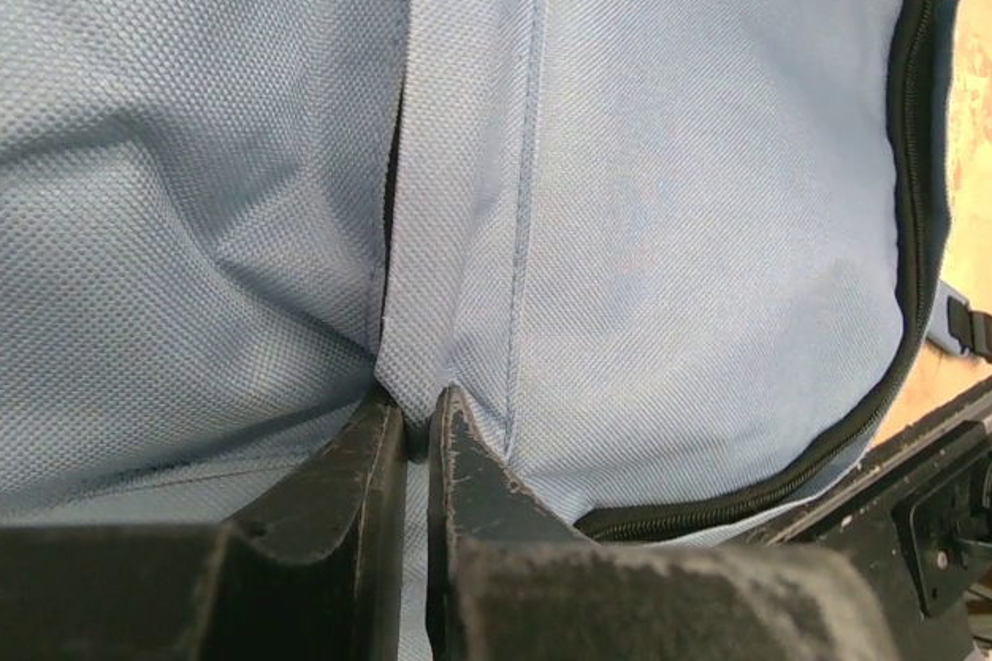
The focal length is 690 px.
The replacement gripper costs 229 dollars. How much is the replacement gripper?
229 dollars
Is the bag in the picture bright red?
No, it's light blue.
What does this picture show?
A black two-fingered gripper is close to a light blue fabric bag with black zipper trim, lying on a light tan surface.
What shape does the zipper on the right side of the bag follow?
It runs down the side and curves around a rounded corner.
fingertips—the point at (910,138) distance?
22.3 cm.
